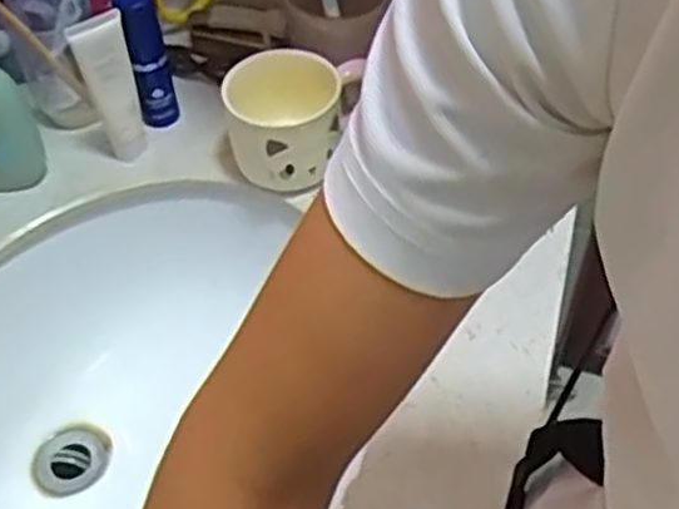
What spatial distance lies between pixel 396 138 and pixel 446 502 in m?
0.351

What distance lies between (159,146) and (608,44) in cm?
61.3

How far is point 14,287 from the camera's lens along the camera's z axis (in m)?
0.712

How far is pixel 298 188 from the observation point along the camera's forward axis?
0.714m

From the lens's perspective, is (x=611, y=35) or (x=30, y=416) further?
(x=30, y=416)

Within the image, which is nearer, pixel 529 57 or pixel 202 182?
pixel 529 57

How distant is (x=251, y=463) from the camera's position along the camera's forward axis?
0.314 metres

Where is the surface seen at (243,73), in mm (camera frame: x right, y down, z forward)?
(-77, -145, 697)

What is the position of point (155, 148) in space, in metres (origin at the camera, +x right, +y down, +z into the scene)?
(-0.162, -0.093, 0.770)

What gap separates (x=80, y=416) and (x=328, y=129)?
34.5 cm

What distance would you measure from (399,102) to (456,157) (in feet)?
0.077

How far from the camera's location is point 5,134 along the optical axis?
2.307ft

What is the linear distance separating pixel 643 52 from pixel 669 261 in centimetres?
5.5

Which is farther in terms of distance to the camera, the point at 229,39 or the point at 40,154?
the point at 229,39

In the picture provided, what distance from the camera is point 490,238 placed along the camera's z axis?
259 millimetres

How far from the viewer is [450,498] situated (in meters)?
0.546

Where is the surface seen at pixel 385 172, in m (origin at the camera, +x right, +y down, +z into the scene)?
(0.014, -0.025, 0.259)

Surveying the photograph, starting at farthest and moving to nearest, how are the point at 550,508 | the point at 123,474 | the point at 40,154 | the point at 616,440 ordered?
the point at 123,474
the point at 40,154
the point at 550,508
the point at 616,440

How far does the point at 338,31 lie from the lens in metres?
0.719

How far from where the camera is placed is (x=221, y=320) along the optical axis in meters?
0.793

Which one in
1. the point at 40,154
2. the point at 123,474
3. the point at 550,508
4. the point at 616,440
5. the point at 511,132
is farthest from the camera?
the point at 123,474

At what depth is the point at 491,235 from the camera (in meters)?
0.258

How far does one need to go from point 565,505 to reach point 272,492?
18.2 centimetres
